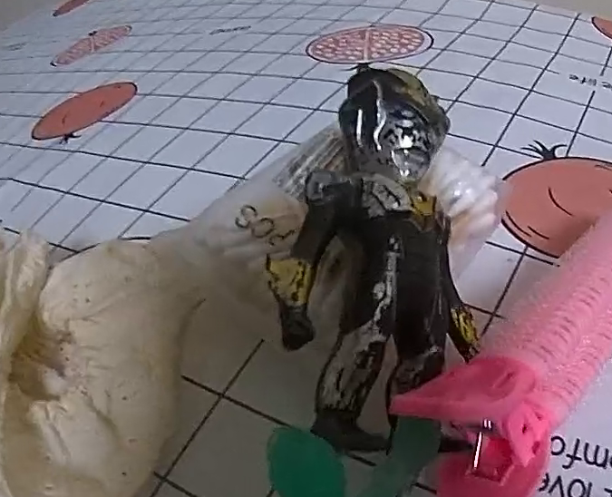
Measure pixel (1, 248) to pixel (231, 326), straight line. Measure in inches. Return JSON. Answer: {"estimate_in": 3.1}
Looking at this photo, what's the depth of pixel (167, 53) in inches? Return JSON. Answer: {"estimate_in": 14.5}
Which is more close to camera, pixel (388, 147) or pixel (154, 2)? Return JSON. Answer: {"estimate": "pixel (388, 147)"}
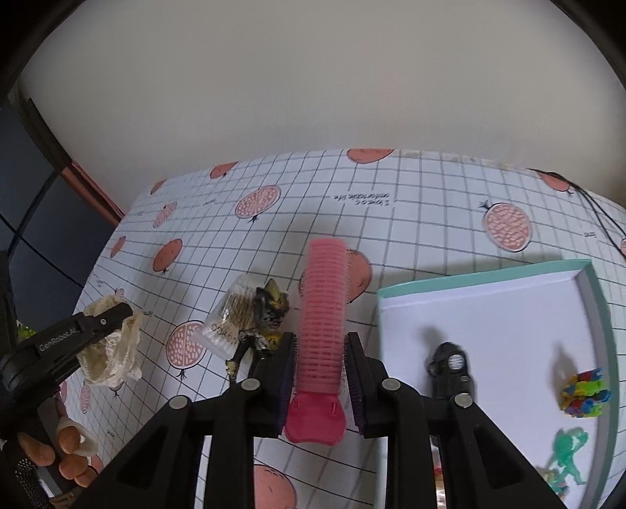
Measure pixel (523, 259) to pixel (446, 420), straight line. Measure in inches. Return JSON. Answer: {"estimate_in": 8.1}
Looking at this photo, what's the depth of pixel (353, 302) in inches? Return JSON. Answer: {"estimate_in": 8.2}
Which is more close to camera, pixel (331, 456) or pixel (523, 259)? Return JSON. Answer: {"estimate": "pixel (331, 456)"}
